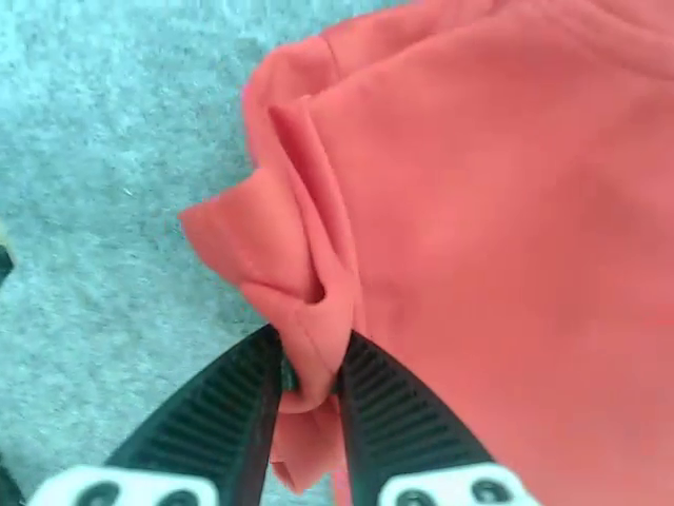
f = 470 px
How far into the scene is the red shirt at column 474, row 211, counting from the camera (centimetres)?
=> Roughly 14.6cm
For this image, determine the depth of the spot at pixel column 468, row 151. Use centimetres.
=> Roughly 13.9cm
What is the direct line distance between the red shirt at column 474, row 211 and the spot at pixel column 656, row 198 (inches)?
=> Roughly 2.2in
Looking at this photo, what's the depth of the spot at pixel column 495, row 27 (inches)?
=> Roughly 4.9in
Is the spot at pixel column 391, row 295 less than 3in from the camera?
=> No
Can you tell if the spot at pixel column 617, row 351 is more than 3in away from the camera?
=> Yes
